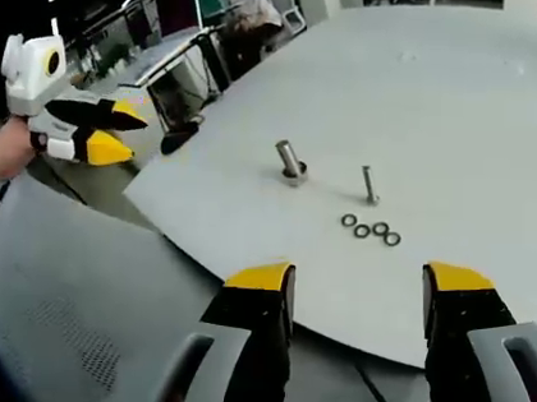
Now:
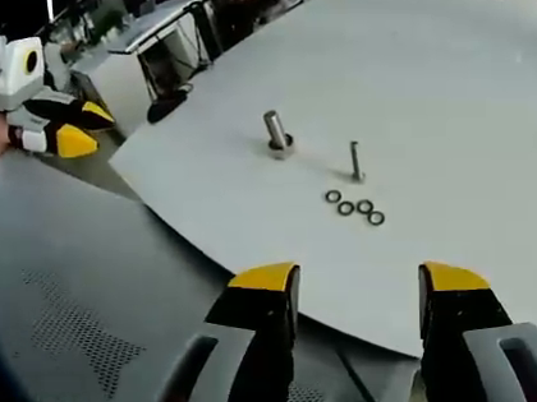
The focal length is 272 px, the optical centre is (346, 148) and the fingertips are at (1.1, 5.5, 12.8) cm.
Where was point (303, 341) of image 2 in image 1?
[321, 360]
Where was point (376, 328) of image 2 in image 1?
[392, 344]
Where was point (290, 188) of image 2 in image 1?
[306, 213]
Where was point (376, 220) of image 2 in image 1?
[392, 240]
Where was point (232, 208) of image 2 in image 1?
[249, 236]
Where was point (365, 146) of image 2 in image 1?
[377, 169]
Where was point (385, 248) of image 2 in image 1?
[401, 267]
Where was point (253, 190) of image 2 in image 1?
[270, 218]
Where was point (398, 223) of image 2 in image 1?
[413, 242]
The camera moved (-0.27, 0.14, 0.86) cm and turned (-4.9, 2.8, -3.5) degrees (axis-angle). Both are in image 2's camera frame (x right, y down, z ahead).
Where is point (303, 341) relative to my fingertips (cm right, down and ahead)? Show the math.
In image 1: (321, 360)
Lens distortion: too large to triangulate
Depth ~ 20.0 cm
Right of the camera ~ -4.0 cm
Down from the camera ~ 17.6 cm
From the fingertips = (right, down, depth) - fingertips = (-4.0, 17.6, 20.0) - (1.1, 5.5, 12.8) = (-5.1, 12.1, 7.2) cm
Would closing now pinch that exact spot? no
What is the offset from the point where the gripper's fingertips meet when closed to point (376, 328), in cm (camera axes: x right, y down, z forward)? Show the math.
In image 1: (392, 344)
Lens distortion: too large to triangulate
Depth ~ 20.2 cm
Right of the camera ~ 2.6 cm
Down from the camera ~ 16.0 cm
From the fingertips = (right, down, depth) - fingertips = (2.6, 16.0, 20.2) - (1.1, 5.5, 12.8) = (1.5, 10.5, 7.4) cm
Would closing now pinch that exact spot? no
